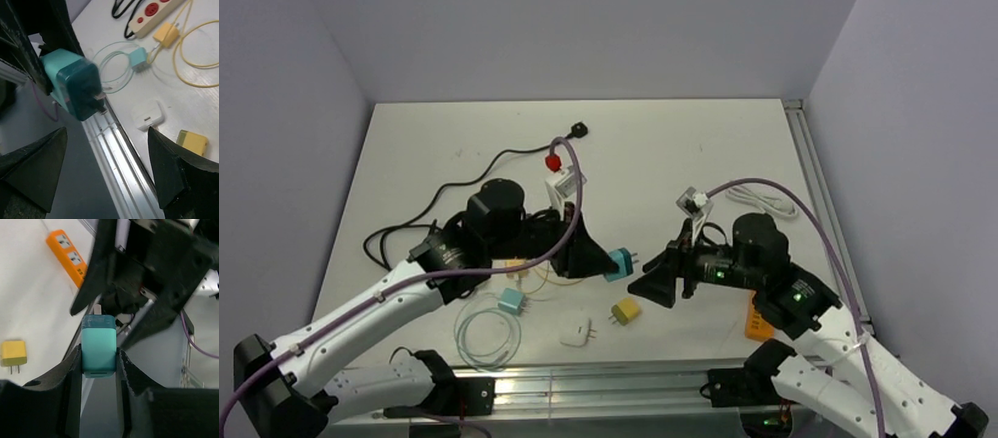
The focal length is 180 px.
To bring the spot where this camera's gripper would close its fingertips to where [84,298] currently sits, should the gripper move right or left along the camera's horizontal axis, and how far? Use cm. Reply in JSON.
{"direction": "left", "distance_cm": 2.2}

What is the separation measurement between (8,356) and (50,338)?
106mm

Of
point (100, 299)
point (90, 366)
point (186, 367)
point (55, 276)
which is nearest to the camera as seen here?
point (90, 366)

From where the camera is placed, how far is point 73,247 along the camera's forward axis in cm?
48.2

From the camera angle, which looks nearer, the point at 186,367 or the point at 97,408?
the point at 97,408

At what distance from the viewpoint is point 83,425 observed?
16.03 inches

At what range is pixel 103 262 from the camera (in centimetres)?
19.0

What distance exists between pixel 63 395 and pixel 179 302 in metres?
0.137

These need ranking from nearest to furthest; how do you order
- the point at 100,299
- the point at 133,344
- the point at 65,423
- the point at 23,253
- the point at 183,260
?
the point at 65,423, the point at 183,260, the point at 133,344, the point at 23,253, the point at 100,299

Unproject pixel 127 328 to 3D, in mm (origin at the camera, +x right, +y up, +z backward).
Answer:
(58, -1, -578)

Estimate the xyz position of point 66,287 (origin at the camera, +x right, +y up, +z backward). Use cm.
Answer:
(-11.3, 10.8, -47.2)

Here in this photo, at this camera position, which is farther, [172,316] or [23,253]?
[23,253]

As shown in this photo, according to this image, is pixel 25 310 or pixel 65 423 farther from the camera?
pixel 25 310

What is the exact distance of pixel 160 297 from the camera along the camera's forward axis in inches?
6.49

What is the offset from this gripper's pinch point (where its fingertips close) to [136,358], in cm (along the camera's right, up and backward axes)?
(9.5, -8.0, -44.3)

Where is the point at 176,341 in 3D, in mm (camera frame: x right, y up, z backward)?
(307, -61, -814)

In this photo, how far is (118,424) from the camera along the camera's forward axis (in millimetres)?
473

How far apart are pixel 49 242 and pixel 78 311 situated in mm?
339

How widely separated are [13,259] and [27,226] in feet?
0.346

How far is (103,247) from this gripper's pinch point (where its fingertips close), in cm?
10.5

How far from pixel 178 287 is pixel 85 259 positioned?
1.465 ft

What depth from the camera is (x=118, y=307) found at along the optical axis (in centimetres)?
48.1

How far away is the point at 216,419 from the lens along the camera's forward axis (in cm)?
3.1

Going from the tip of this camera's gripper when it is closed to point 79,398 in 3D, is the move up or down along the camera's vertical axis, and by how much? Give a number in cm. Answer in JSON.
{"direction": "down", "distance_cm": 2.3}

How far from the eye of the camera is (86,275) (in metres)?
0.192

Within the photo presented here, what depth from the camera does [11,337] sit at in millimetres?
353

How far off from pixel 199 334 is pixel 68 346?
91.5 centimetres
